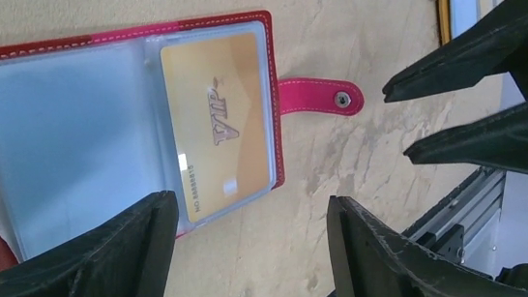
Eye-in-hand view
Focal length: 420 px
**Question:** Please check if the fingers are aligned to the pink strap within 0.92 in. Answer yes or no.
**Answer:** No.

**Question:** Along the tool's pointing axis, how far past the tip is the yellow card at <211, 66>, in inches?
**Answer:** 2.9 in.

**Question:** Going 5 in along the direction the fingers point: short of the pink strap still? Answer yes or no.
**Answer:** No.

**Question:** How far left or right should I steer the arm to line up with the yellow card at <211, 66>, in inches?
**Answer:** Left: 0.8 in.

